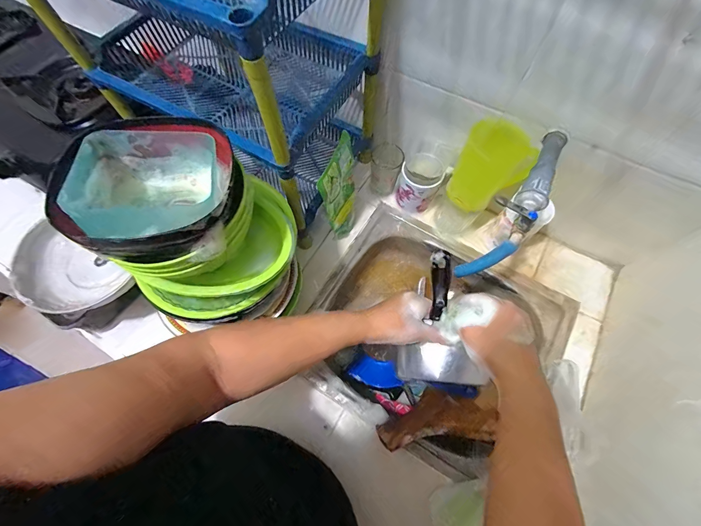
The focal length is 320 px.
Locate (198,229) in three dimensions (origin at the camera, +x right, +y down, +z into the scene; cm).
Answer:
(-14.0, -3.0, 29.1)

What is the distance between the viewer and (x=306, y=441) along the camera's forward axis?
1.639ft

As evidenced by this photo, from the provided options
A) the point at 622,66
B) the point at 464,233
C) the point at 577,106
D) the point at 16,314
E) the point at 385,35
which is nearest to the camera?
the point at 622,66

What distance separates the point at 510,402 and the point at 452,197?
1.127 feet

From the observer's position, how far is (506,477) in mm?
287

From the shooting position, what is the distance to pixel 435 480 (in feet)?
1.574

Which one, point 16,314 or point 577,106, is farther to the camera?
point 16,314

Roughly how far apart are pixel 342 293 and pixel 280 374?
11.38 inches

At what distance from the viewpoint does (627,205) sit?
1.704ft

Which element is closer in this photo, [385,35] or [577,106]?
[577,106]

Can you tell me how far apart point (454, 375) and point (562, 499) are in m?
0.184

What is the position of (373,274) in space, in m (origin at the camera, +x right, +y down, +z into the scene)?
(0.053, 0.027, 0.718)

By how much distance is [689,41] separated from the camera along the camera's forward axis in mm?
333

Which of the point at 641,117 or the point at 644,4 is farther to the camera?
the point at 641,117

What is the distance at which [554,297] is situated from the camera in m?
0.611

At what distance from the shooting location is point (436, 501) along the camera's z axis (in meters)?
0.469

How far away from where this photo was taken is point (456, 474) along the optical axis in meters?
0.478

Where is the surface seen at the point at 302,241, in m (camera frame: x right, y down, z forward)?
(-0.095, -0.042, 0.619)

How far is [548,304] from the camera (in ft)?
1.995

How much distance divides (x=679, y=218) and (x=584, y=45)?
31.7cm

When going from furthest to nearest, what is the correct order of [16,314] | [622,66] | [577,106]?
[16,314], [577,106], [622,66]

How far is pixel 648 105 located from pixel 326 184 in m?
0.428

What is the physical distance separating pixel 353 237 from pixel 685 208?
527mm
